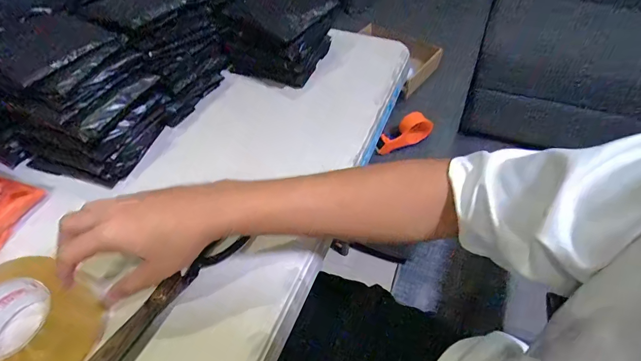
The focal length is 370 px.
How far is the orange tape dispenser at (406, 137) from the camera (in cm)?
95.1
